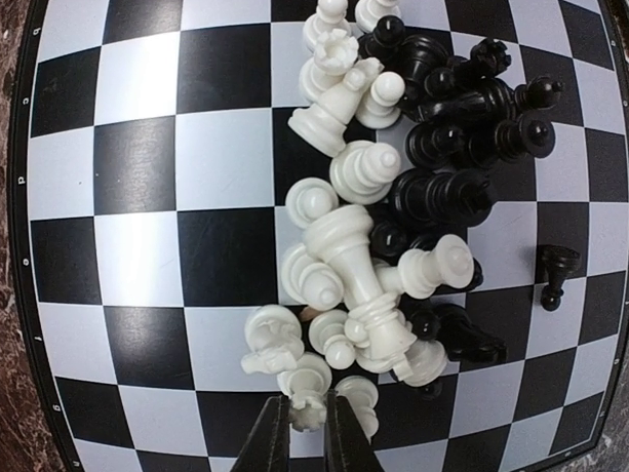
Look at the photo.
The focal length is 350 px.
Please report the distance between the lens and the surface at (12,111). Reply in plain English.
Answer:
The distance between the lens and the surface at (12,111) is 9.8 cm.
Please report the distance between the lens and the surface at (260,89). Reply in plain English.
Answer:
The distance between the lens and the surface at (260,89) is 10.4 cm.
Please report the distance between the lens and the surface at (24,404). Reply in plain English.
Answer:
The distance between the lens and the surface at (24,404) is 12.4 cm.
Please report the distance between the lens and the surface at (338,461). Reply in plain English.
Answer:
The distance between the lens and the surface at (338,461) is 6.1 cm.
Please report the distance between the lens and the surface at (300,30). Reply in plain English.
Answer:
The distance between the lens and the surface at (300,30) is 10.4 cm.
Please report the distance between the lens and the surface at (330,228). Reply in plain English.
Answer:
The distance between the lens and the surface at (330,228) is 8.6 cm.
